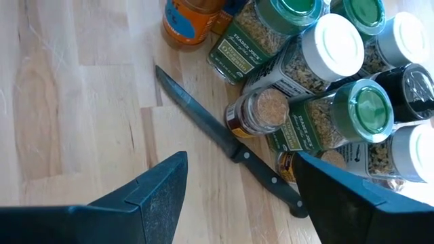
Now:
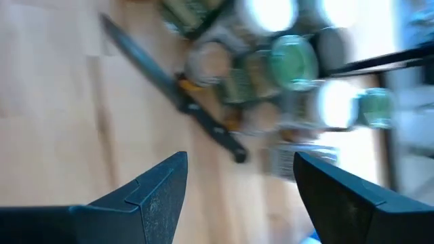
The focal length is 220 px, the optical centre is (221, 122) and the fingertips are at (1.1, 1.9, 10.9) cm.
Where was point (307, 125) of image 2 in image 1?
[384, 176]
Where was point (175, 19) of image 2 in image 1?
[228, 65]
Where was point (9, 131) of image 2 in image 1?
[67, 189]
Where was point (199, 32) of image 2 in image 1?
[251, 76]
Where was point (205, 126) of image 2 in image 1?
[256, 176]
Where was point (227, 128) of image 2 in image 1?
[282, 177]
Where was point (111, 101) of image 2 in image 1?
[162, 152]
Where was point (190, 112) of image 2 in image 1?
[242, 161]
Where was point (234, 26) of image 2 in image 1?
[296, 72]
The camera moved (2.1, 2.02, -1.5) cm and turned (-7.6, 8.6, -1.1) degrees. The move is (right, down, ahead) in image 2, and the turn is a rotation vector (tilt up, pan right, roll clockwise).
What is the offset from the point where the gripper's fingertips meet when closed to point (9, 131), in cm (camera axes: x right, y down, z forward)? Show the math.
Match in image 1: (67, 189)
Lens distortion: small
Without the rotation = (67, 189) rotated by (7.6, -8.6, 1.1) degrees = (17, 161)
Disparity in y = 161 - 131 = 30 px
Pixels from centre = 161 - 122 = 39 px
Depth = (focal length * move down - pixels from centre * move ahead) / disparity = (220 * 2.02 - 39 * (-1.5)) / 30 = (444.4 - (-58.5)) / 30 = 502.9 / 30 = 16.8 cm
Right of the camera ≈ -16.4 cm
Down from the camera ≈ 0.7 cm
Offset = (right, down, depth) - fingertips = (-16.4, 0.7, 16.8) - (1.1, 1.9, 10.9) = (-17.5, -1.2, 5.9) cm
Would the fingertips close on that exact spot? no
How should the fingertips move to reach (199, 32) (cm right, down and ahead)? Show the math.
Match in image 1: (251, 76)
Lens distortion: small
Without the rotation = (251, 76) rotated by (7.6, -8.6, 1.1) degrees = (219, 45)
Disparity in x = 219 - 199 = 20 px
Pixels from centre = 219 - 221 = -2 px
Depth = (focal length * move right - pixels from centre * move ahead) / disparity = (220 * 2.1 - (-2) * (-1.5)) / 20 = (462 - 3) / 20 = 459 / 20 = 22.9 cm
Right of the camera = (x - centre x) * depth / focal length = (199 - 221) * 22.9 / 220 = -2.3 cm
Down from the camera = (y - centre y) * depth / focal length = (32 - 122) * 22.9 / 220 = -9.4 cm
Offset = (right, down, depth) - fingertips = (-2.3, -9.4, 22.9) - (1.1, 1.9, 10.9) = (-3.4, -11.3, 12.0) cm
Would the fingertips close on that exact spot? no
